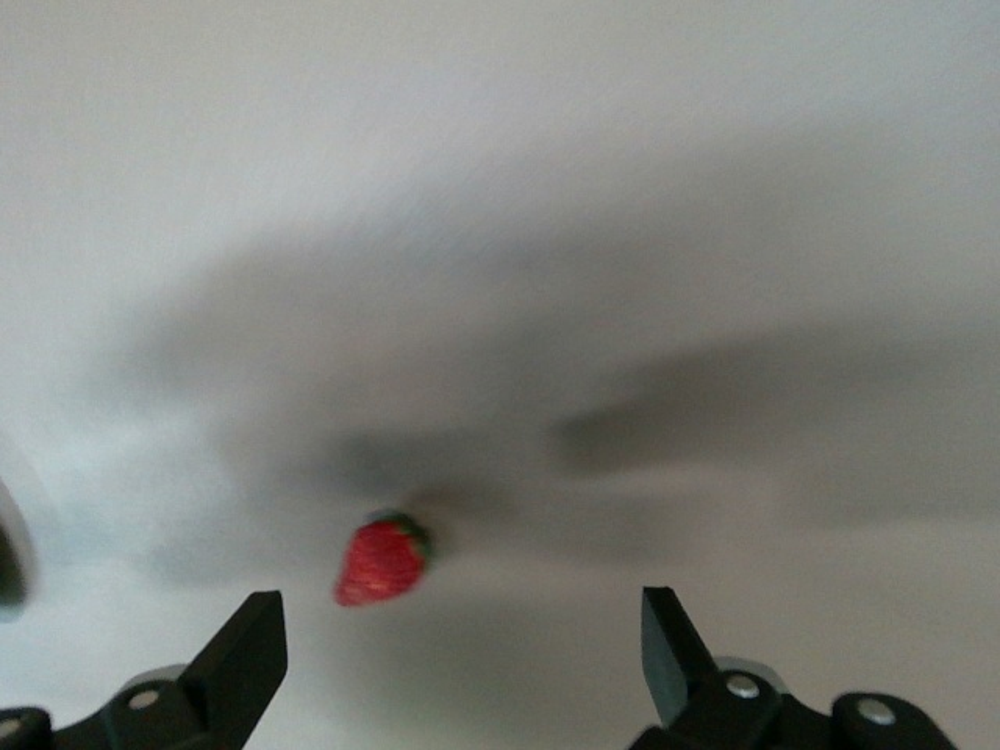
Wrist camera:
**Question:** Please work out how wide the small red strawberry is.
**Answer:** 0.031 m

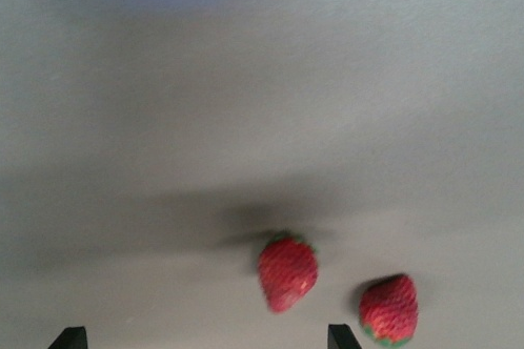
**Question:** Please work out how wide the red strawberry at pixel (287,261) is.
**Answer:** 0.033 m

